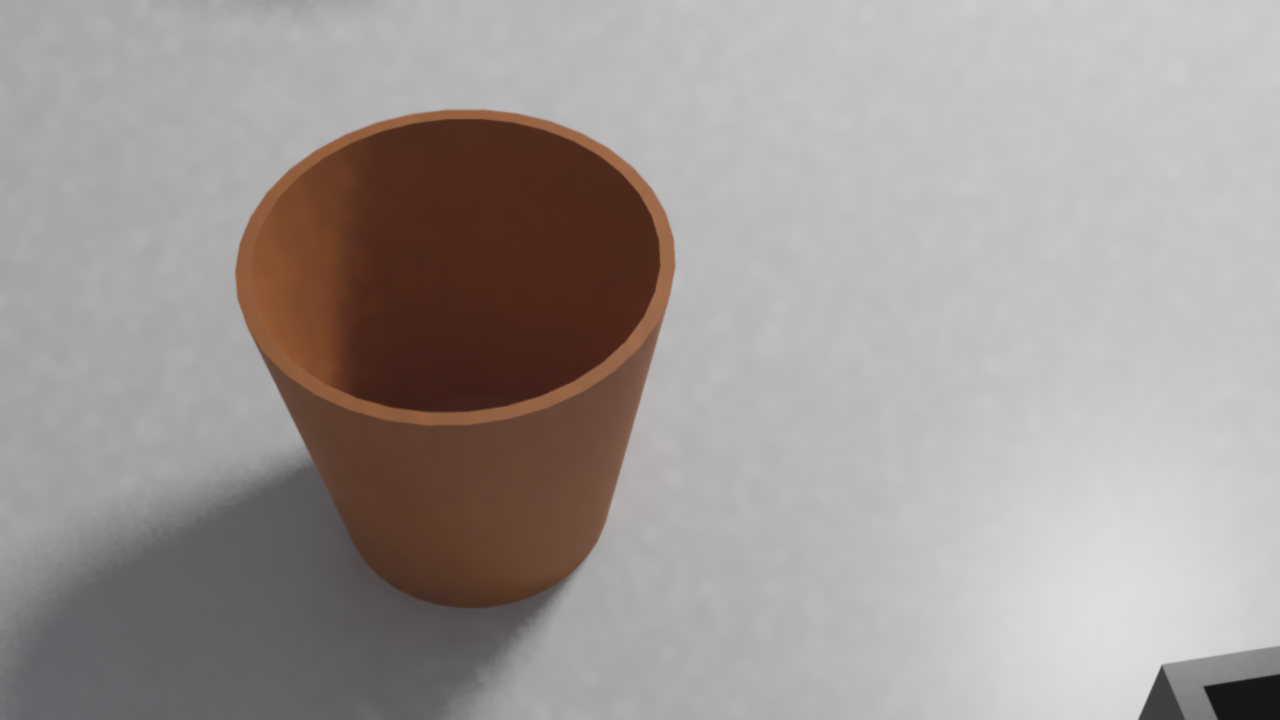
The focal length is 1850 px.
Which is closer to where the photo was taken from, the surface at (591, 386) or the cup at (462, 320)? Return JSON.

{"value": "surface at (591, 386)"}

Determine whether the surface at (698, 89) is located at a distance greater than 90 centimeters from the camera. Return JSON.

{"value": false}

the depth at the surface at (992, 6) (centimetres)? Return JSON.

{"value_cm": 54}

